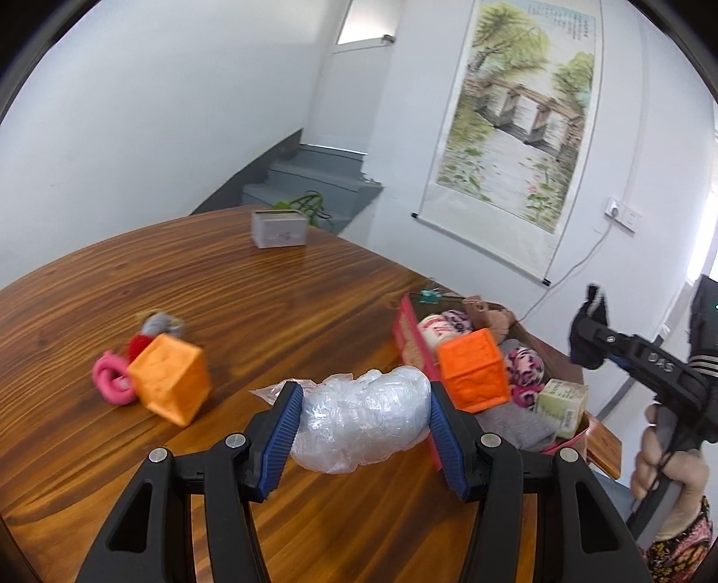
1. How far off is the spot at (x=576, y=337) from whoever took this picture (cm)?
The depth is 20.0 cm.
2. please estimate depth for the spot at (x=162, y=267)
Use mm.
The spot at (x=162, y=267) sits about 397 mm away.
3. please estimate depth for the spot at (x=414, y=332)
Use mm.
Maybe 302 mm.
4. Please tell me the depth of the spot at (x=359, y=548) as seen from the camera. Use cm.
Roughly 15.1 cm from the viewpoint.
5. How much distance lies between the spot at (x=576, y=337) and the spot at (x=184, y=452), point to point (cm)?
The distance is about 36.3 cm.
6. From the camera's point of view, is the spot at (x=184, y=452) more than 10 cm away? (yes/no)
yes
